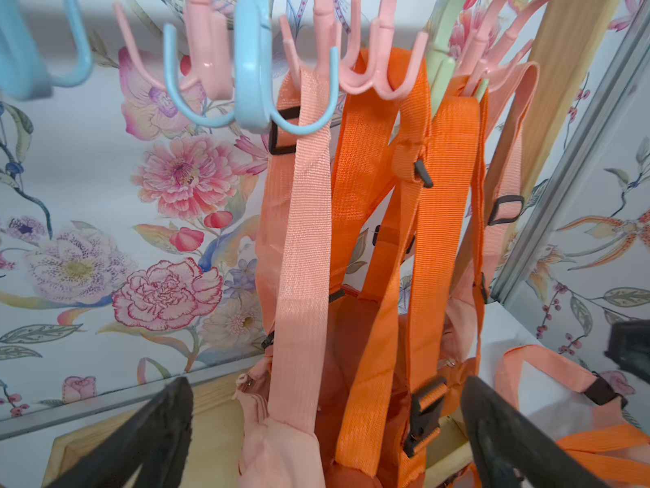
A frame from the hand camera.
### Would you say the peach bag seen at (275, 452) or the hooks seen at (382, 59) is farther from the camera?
The peach bag

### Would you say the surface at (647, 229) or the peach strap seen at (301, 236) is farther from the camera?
The surface at (647, 229)

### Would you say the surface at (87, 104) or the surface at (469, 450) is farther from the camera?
The surface at (469, 450)

